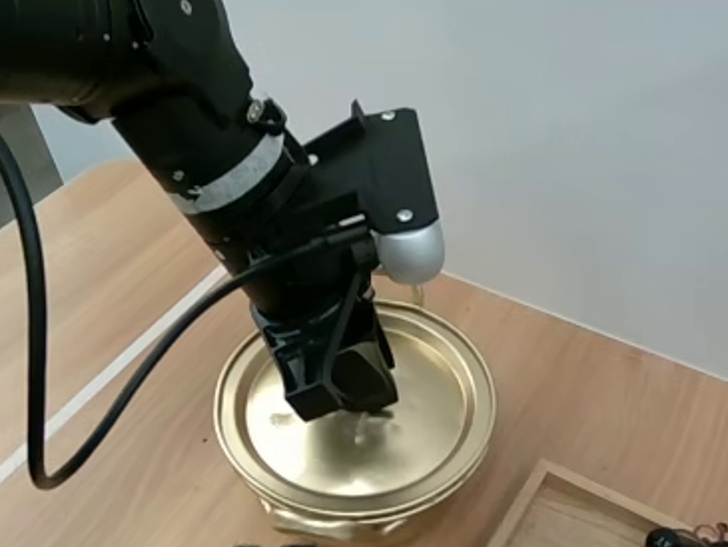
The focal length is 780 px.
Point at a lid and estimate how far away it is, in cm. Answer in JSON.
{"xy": [413, 402], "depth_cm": 47.1}
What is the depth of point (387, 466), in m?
0.439
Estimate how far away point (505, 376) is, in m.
0.574
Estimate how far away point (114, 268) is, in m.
0.676
